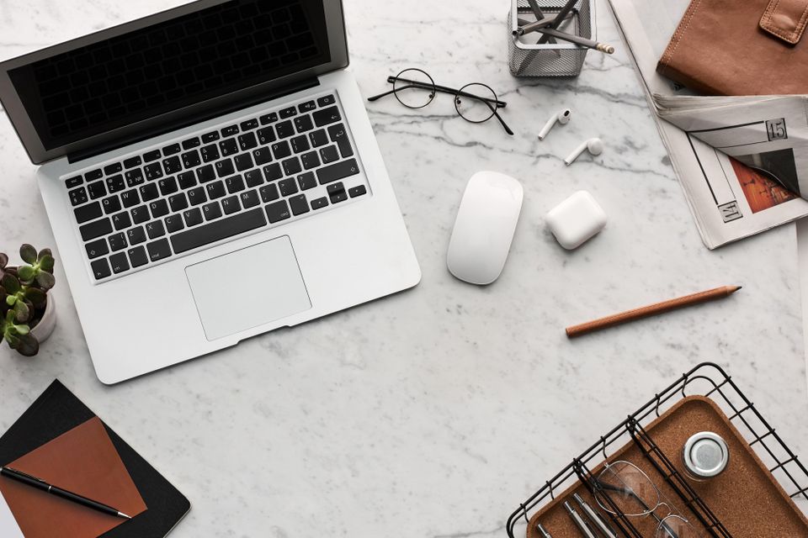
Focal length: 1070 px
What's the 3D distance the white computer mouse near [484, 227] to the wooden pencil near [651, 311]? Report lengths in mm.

Measured in 3D, the distance from the white computer mouse near [484, 227] to the wooden pencil near [651, 311] is 184 mm.

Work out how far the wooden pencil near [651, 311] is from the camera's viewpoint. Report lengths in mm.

As far as I can tell, the wooden pencil near [651, 311] is 1050 mm from the camera.

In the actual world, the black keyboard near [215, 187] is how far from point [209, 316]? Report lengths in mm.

Straight-line distance, the black keyboard near [215, 187] to point [209, 316]: 125 mm.

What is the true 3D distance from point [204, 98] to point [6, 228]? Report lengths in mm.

A straight line from point [204, 98] to point [6, 228] would be 237 mm long.

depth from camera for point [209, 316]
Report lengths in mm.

As far as I can tell, point [209, 316] is 1034 mm from the camera.

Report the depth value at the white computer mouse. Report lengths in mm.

The camera sees the white computer mouse at a depth of 1035 mm.

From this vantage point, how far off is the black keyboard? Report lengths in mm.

The black keyboard appears at a camera distance of 1038 mm.

